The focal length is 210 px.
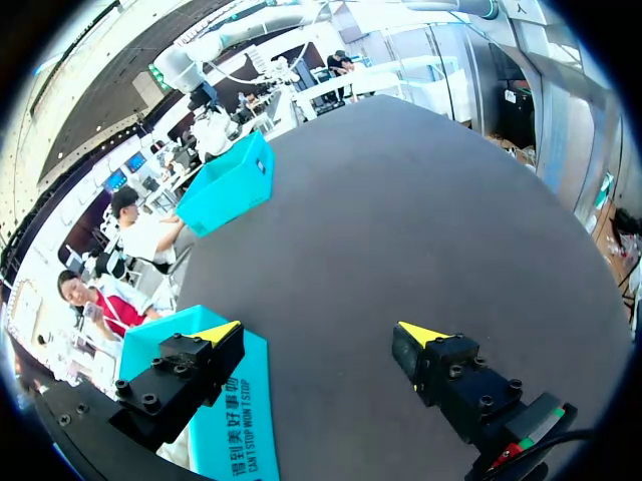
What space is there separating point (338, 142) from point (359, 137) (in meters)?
0.076

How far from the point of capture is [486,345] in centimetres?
18.1

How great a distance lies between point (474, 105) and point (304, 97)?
1693 millimetres

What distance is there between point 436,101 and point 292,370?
246.0cm

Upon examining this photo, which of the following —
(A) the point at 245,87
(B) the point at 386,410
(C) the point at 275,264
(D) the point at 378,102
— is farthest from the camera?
(A) the point at 245,87

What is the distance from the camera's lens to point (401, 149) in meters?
0.495

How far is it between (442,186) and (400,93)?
64.37 inches

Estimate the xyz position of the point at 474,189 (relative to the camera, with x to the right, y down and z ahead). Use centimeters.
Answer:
(30.5, -10.9, 32.3)

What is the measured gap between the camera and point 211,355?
7.1 cm

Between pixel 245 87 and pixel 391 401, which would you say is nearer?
pixel 391 401

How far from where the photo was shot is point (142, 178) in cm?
394.7

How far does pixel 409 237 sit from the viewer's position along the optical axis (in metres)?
0.330

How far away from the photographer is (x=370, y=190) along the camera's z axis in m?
0.442

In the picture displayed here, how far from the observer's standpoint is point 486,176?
12.87 inches

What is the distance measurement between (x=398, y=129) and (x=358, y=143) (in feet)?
0.474

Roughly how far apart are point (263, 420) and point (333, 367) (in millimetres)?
130

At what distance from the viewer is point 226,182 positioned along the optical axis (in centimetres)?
53.4

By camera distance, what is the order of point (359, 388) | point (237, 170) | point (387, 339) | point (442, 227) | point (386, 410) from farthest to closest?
point (237, 170), point (442, 227), point (387, 339), point (359, 388), point (386, 410)

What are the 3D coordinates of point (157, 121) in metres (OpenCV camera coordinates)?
(-5.027, -3.873, 4.315)

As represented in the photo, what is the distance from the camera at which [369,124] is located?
67.5cm

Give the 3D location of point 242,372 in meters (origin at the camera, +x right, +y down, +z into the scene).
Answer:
(-0.102, 0.168, 0.232)

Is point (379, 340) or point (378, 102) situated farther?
point (378, 102)
